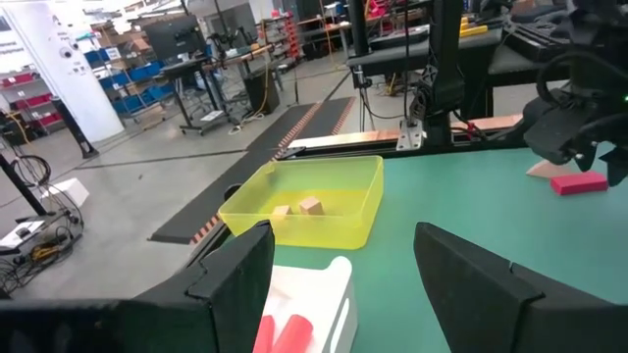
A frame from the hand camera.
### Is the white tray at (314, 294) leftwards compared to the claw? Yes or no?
yes

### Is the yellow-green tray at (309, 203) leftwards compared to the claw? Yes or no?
yes

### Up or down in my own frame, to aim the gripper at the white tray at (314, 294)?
Down.

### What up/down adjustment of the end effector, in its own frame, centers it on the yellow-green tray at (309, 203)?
Down: 17.5 cm.

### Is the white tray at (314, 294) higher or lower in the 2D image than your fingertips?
Lower.

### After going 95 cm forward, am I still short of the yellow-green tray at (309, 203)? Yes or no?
no

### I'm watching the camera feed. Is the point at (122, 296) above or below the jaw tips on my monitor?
Below.

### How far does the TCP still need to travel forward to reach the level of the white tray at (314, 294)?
Approx. 22.6 cm.

